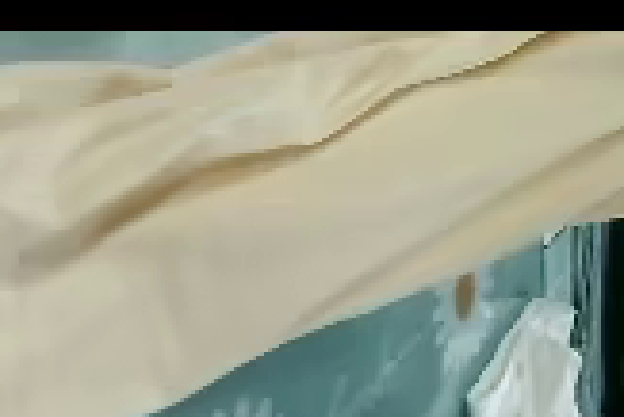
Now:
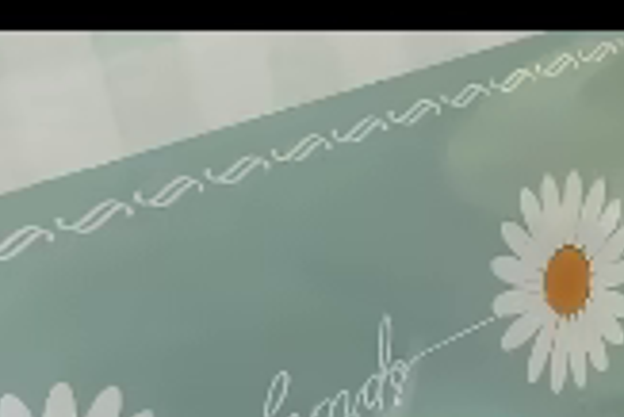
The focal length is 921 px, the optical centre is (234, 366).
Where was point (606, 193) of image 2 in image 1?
[272, 410]
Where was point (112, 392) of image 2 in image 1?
out of view
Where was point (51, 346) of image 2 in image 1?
out of view
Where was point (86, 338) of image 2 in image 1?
out of view
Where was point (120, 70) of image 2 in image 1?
out of view
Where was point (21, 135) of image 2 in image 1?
out of view
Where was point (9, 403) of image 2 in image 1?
out of view
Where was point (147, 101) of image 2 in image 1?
out of view
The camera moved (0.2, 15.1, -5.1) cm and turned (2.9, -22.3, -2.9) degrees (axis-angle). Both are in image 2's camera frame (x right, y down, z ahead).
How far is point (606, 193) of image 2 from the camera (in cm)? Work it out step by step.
Match in image 1: (272, 410)
Lens distortion: small
Corrected for the turn = (272, 410) rotated by (-2.9, 22.3, 2.9) degrees = (654, 476)
Shift in y = 476 − 193 = 283 px
Pixels from centre = 476 − 366 = 110 px
Depth = (focal length × move down − pixels from centre × move ahead) / shift = (921 × 15.1 − 110 × (-5.1)) / 283 = (13907.1 − (-561)) / 283 = 14468.1 / 283 = 51.1 cm
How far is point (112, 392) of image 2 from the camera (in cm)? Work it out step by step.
Match in image 1: out of view, so can't triangulate
Depth ≈ 36.7 cm
